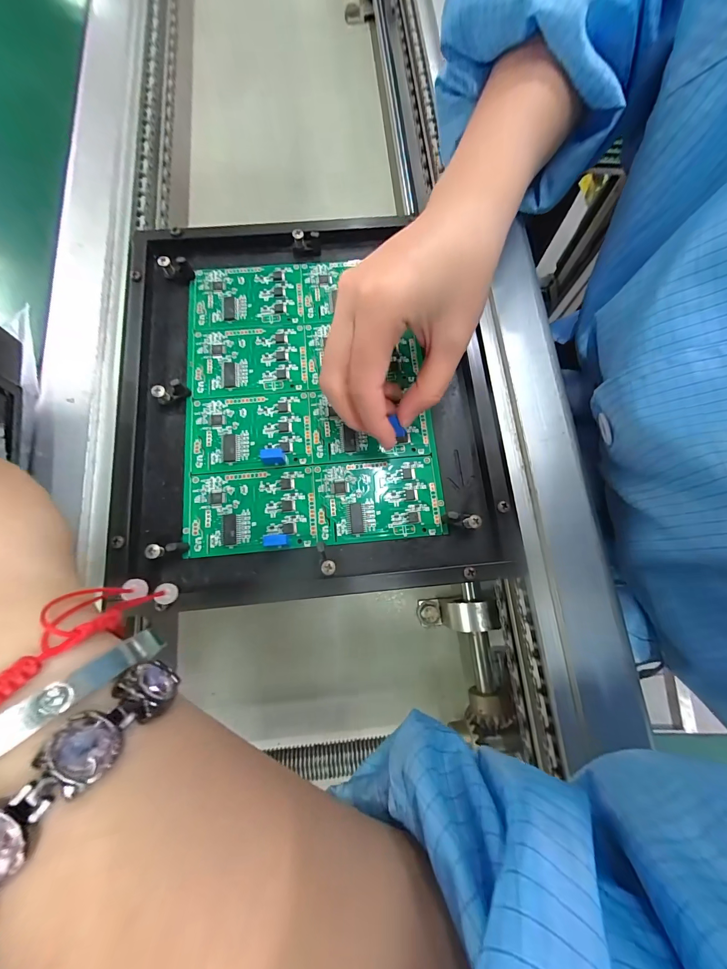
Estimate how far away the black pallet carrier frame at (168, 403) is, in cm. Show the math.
Edges: (106, 531), (519, 531)
Real size ≈ 25.8 cm
Apparent size = 519 - 106 = 413 px
Focal length ≈ 340 px
Depth = focal length · real size / apparent size = 340 · 25.8 / 413 = 21.2 cm
